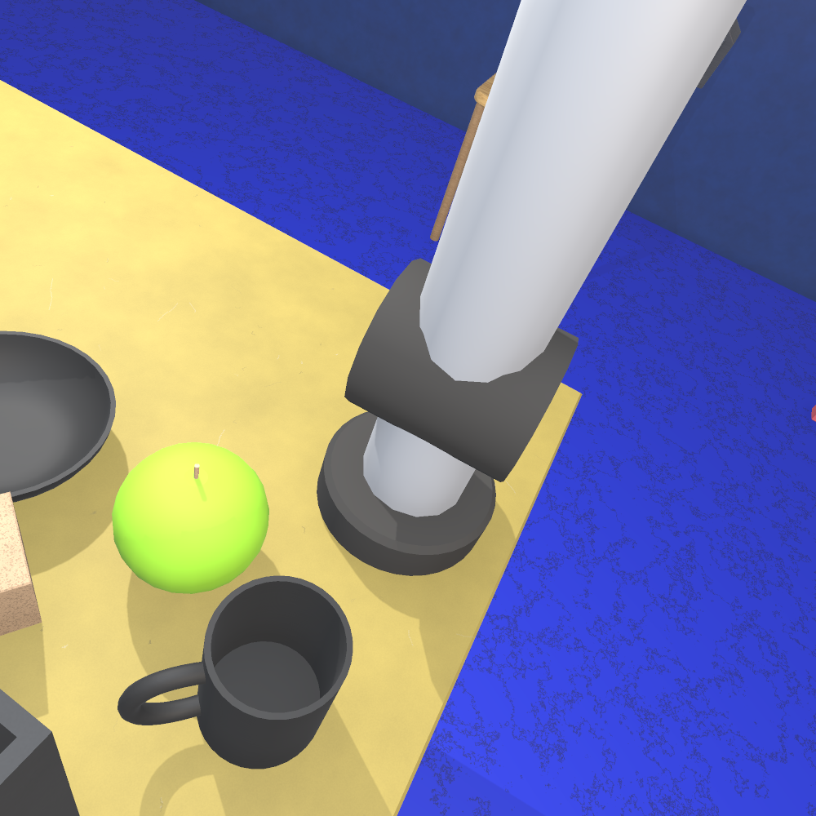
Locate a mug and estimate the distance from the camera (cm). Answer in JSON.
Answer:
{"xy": [263, 667], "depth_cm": 38.1}

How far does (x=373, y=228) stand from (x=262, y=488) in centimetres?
179.1

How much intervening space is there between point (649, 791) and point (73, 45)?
267.6 cm

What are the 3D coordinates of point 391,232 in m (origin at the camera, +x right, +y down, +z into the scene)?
(-0.051, -0.529, 2.094)

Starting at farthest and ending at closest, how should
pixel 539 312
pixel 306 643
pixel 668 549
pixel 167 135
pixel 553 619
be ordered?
pixel 167 135, pixel 668 549, pixel 553 619, pixel 306 643, pixel 539 312

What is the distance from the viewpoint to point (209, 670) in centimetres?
30.3

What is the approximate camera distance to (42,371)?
1.503 feet

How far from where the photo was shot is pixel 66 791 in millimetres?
232

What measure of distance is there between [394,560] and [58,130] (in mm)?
539

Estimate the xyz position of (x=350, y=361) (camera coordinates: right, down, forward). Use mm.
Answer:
(-47, -38, 563)

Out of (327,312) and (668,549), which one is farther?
(668,549)

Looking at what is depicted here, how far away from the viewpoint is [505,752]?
116.6cm

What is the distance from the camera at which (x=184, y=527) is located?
350 millimetres

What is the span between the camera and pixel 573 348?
357mm

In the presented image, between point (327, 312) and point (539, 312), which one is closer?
point (539, 312)

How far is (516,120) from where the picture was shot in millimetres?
251

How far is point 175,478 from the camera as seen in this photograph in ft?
1.182

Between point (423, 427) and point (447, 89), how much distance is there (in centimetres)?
256.0
